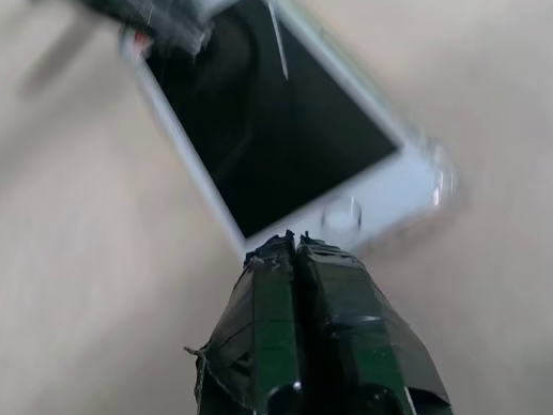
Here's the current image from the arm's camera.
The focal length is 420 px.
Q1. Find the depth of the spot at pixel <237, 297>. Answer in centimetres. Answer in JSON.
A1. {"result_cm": 7.2}

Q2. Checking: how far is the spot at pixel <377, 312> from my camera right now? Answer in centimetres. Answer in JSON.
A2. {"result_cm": 6.5}

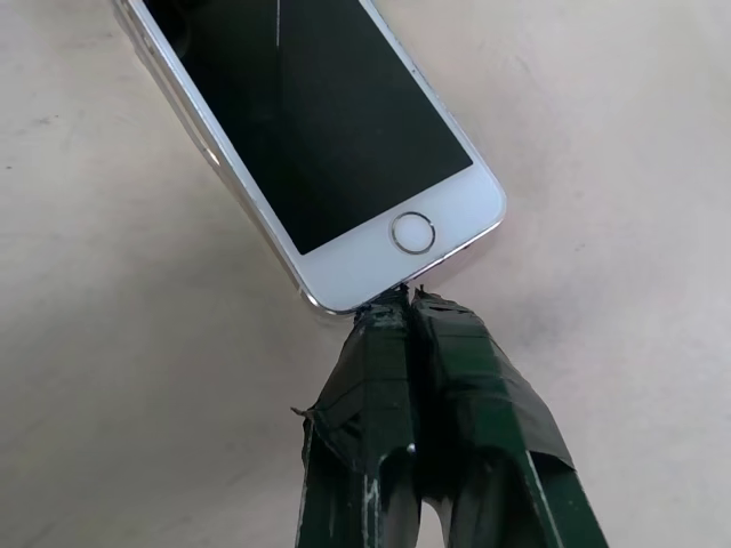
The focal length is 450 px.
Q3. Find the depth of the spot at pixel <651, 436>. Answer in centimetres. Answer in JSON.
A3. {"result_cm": 12.1}

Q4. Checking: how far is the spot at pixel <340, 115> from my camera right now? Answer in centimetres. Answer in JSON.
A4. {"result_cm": 10.5}

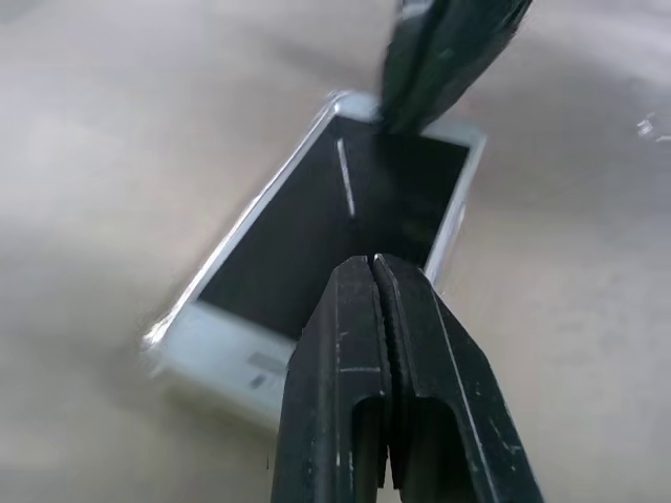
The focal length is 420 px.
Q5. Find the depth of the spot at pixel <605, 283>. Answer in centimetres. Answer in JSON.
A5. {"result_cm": 12.7}

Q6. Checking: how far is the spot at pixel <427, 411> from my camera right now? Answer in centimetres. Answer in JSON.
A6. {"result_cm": 5.6}

